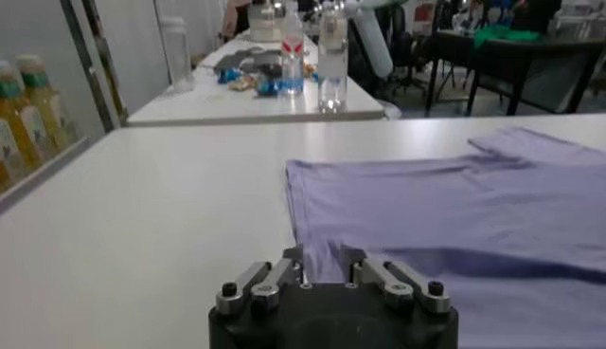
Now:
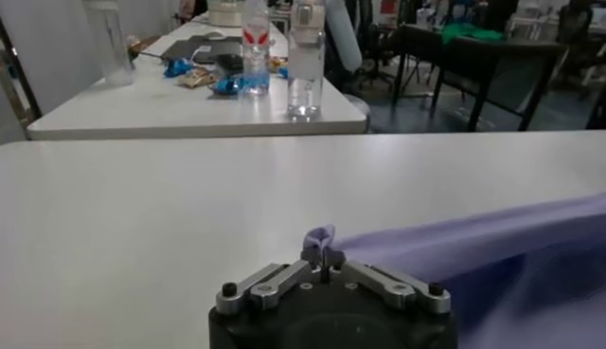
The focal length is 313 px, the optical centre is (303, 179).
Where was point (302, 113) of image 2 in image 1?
[330, 106]
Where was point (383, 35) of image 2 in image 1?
[417, 42]
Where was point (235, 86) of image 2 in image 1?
[275, 88]
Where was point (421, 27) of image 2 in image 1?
[453, 33]
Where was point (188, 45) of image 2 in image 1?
[235, 58]
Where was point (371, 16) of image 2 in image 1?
[404, 25]
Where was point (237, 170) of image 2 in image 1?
[278, 144]
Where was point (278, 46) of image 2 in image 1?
[312, 56]
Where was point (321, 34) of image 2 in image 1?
[344, 41]
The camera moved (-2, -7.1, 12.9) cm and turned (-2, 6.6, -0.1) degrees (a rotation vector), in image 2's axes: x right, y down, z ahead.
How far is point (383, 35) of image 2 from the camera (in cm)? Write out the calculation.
In image 1: (417, 42)
Lens distortion: small
With the camera's turn undone = (417, 42) rotated by (2, -6.6, 0.1) degrees = (379, 34)
Disparity in x = 379 - 383 = -4 px, too small to triangulate
Estimated depth: about 345.8 cm
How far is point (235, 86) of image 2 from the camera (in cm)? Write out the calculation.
In image 1: (275, 88)
Lens distortion: small
With the camera's turn undone = (275, 88) rotated by (2, -6.6, 0.1) degrees = (238, 74)
Disparity in y = 74 - 86 = -12 px
Pixels from centre = 74 - 179 = -105 px
Depth = (focal length * move down - pixels from centre * move ahead) / disparity = (313 * (-7.1) - (-105) * 12.9) / (-12) = (-2222.3 - (-1354.5)) / (-12) = -867.8 / (-12) = 72.3 cm
